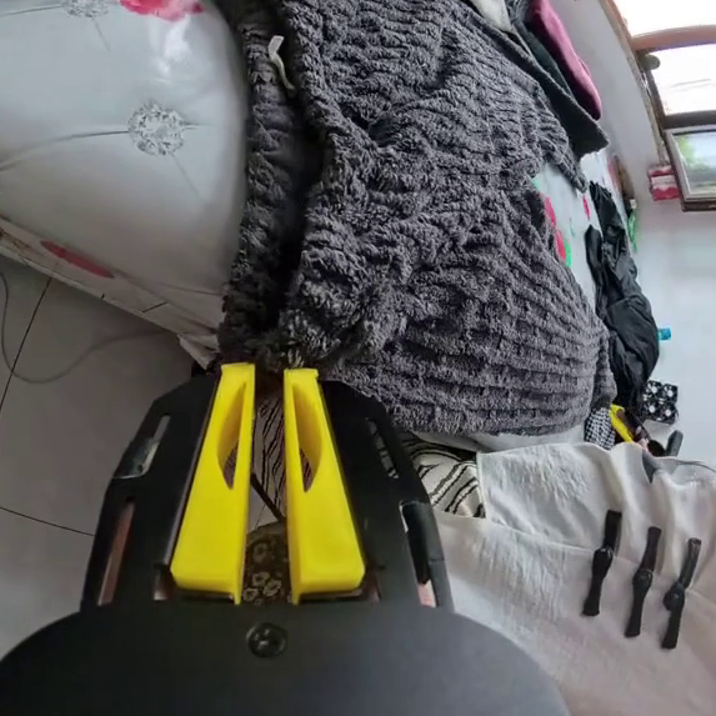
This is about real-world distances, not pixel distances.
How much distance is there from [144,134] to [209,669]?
9.31 inches

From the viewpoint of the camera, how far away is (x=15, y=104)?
9.9 centimetres

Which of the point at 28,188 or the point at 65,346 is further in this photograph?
the point at 65,346

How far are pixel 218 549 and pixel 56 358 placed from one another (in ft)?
3.241

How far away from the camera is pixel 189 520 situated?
0.064 m

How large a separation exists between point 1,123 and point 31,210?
0.194 feet

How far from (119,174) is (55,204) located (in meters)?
0.045

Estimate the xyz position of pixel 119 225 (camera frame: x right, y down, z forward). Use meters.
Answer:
(-0.141, -0.084, 0.173)

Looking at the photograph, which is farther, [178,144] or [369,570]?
[178,144]

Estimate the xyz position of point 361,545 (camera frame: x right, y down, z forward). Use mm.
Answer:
(2, 39, 68)

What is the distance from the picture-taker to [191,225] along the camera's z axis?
18.9cm

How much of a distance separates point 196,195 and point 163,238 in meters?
0.035

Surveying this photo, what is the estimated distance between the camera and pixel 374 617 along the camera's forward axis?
5.0cm

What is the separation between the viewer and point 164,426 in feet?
0.273

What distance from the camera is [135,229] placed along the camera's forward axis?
0.587ft

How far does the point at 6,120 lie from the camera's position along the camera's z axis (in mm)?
99

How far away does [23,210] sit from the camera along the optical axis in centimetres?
13.6

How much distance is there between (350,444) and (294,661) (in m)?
0.056

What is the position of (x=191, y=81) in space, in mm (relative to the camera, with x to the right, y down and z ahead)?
(-96, -183, 170)

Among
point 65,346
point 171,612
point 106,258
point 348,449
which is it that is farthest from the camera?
point 65,346

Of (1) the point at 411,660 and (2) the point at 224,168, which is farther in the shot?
(2) the point at 224,168

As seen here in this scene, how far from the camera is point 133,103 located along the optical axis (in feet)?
0.482

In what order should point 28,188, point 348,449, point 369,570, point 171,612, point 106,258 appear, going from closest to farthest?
1. point 171,612
2. point 369,570
3. point 348,449
4. point 28,188
5. point 106,258
